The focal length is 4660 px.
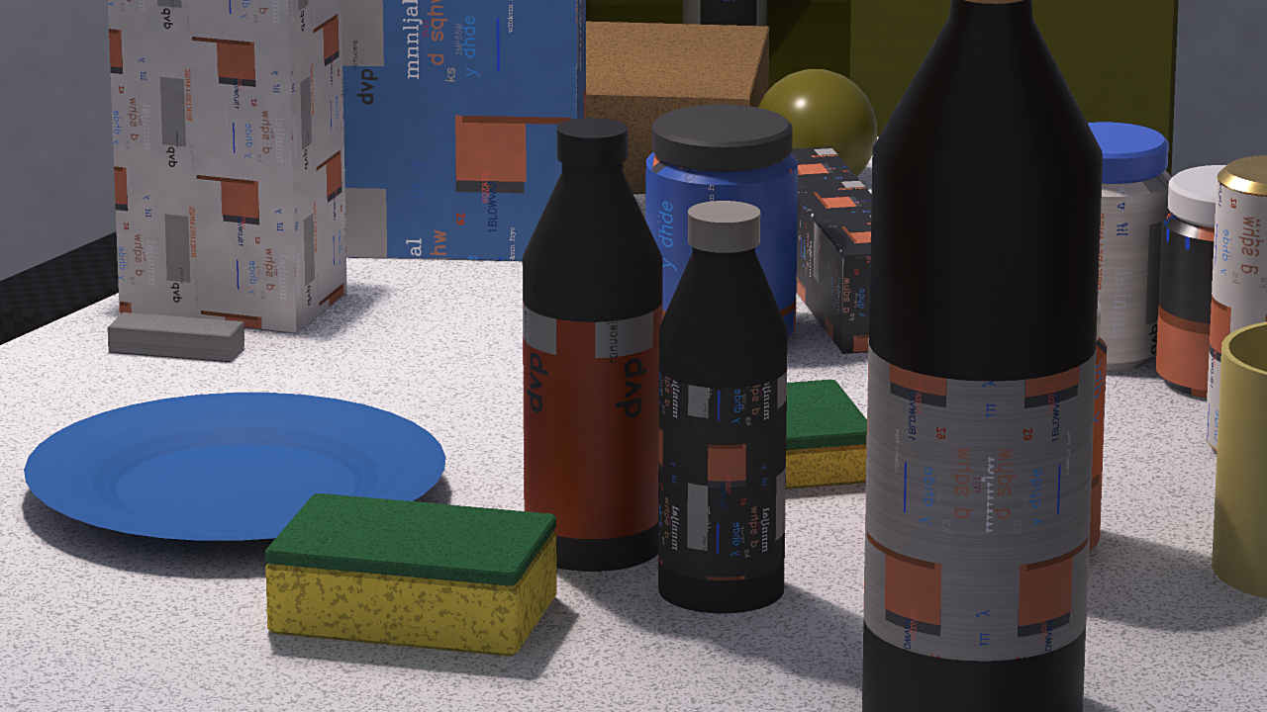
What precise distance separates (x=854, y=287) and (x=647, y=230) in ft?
0.976

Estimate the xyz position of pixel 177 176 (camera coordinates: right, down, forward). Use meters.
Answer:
(-0.223, -0.088, 2.284)

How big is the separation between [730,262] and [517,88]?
472 mm

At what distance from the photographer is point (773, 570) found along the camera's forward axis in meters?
1.959

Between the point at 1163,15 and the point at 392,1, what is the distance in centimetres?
145.8

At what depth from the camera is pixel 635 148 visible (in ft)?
8.204

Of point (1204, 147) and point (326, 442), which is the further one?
point (1204, 147)

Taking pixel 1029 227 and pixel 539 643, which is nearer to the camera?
pixel 1029 227

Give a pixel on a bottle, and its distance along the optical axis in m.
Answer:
(722, 422), 1.925 m

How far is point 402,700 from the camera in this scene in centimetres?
186.7

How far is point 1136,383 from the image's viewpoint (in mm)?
2225

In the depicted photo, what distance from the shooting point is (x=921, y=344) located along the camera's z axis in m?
1.770

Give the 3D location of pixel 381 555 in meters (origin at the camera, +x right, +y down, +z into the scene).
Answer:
(-0.103, 0.082, 1.914)

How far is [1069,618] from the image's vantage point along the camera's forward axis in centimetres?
181.7

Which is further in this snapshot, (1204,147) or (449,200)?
(1204,147)

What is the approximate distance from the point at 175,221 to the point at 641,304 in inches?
15.75

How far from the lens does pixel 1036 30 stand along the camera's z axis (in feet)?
5.779

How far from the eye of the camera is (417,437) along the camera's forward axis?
6.932 feet
